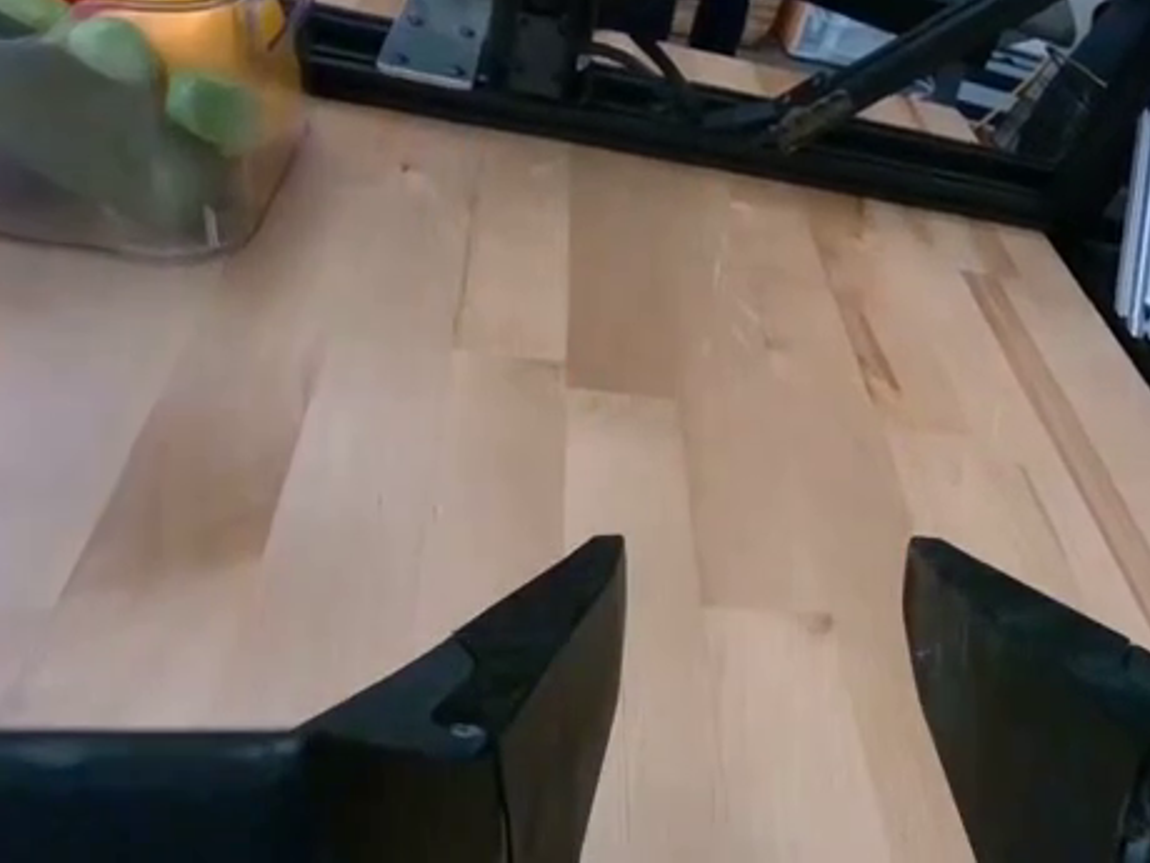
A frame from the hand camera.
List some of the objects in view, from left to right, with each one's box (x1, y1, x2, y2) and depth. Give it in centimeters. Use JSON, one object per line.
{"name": "green toy vegetable", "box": [62, 15, 162, 85], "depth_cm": 28.8}
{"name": "green toy vegetable", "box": [165, 73, 265, 155], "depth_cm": 31.5}

